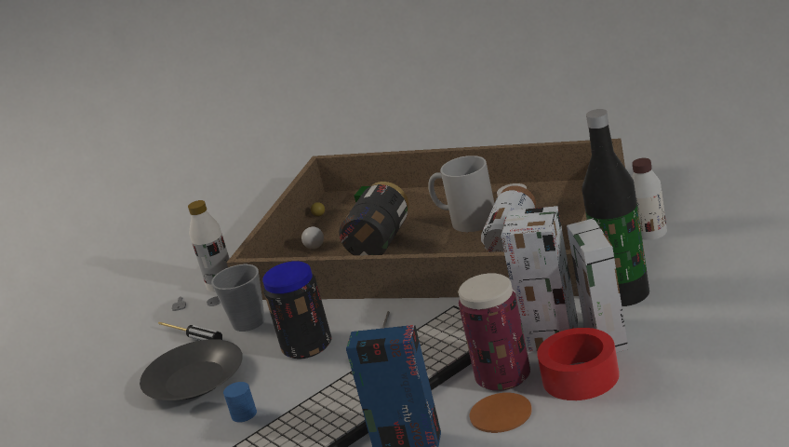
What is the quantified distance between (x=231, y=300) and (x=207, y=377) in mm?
140

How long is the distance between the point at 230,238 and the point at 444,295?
53.7 cm

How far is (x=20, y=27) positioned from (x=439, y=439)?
2832 mm

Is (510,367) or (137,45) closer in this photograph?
(510,367)

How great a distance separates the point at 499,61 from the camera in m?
2.99

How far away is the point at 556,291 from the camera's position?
186.2cm

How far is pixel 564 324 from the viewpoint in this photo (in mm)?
1886

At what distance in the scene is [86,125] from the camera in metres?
3.21

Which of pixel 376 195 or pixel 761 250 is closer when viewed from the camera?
pixel 761 250

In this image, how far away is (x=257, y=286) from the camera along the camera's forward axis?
6.981 ft

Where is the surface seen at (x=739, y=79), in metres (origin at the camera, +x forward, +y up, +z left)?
(2.621, 0.286, -0.685)

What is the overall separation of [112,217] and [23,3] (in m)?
2.01

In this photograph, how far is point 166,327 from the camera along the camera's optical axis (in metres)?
2.22

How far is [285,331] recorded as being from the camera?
6.608 ft

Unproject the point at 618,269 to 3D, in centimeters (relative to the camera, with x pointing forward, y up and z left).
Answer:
(194.6, -6.8, -33.0)

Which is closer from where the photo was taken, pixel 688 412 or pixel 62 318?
pixel 688 412

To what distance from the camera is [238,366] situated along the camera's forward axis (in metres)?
2.02
